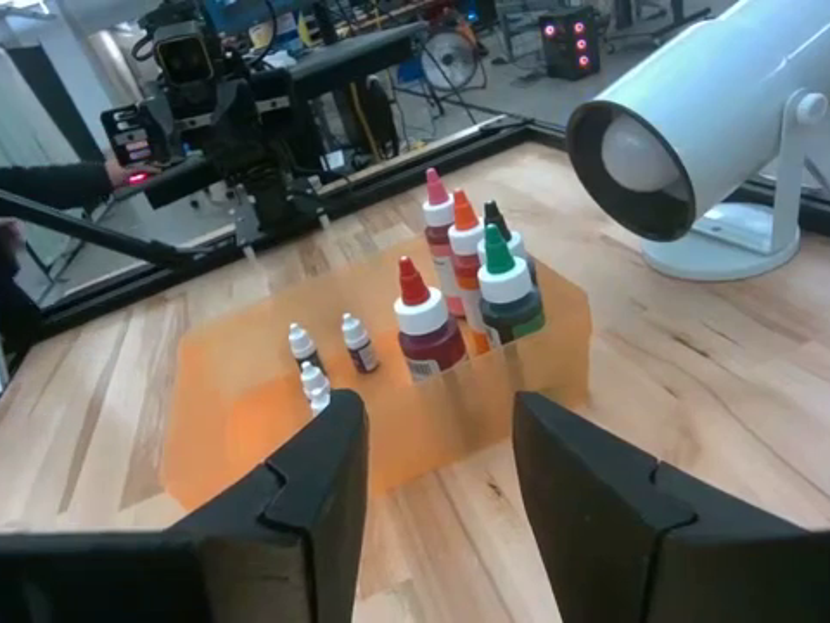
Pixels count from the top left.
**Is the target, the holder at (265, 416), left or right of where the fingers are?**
left

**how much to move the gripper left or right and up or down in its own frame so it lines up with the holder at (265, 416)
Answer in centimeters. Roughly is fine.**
10 to the left, 17 down

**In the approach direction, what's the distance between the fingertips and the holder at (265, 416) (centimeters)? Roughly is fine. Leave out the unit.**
28

